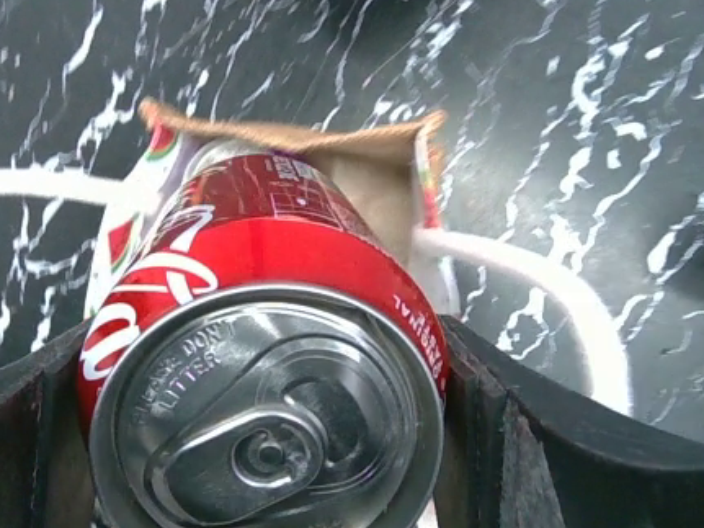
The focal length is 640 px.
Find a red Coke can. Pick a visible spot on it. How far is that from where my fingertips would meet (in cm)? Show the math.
Where the fingertips would meet: at (273, 325), depth: about 14.9 cm
Red Coke can: at (265, 365), depth: about 10.0 cm
Ahead = object depth - fingertip depth = 10.0 - 14.9 = -4.9 cm
Right of the fingertips: about 0.1 cm
Down from the fingertips: about 0.1 cm
Total distance = sqrt(ahead^2 + right^2 + down^2) = sqrt((-4.9)^2 + 0.1^2 + 0.1^2) = 4.9 cm
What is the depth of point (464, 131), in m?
0.409
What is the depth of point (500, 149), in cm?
40.6
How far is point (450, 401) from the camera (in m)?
0.125
